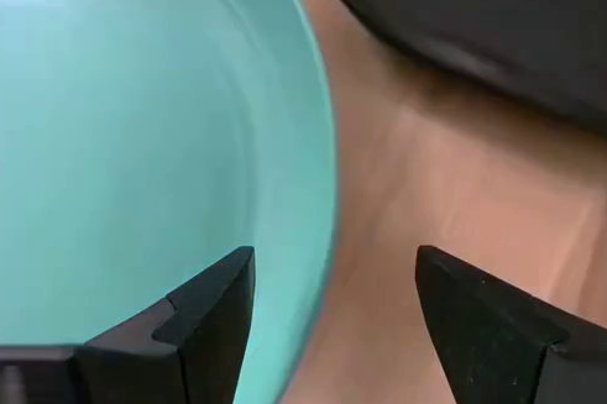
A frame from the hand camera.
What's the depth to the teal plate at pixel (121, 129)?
Roughly 15.2 cm.
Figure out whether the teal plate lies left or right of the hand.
Left.
